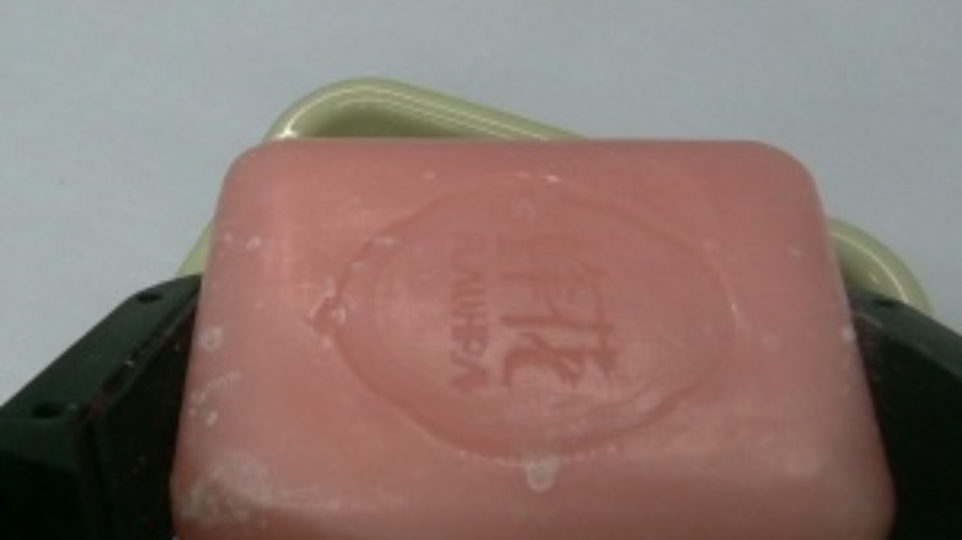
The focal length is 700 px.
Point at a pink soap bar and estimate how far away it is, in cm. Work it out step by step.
Position in the image: (528, 381)
Edge pixels: (193, 356), (858, 356)
Apparent size = 858 - 193 = 665 px
True size: about 7.3 cm
Distance = focal length * true size / apparent size = 700 * 7.3 / 665 = 7.7 cm
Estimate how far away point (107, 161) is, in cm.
17.8
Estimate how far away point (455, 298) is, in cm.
7.6
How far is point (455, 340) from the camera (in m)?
0.074
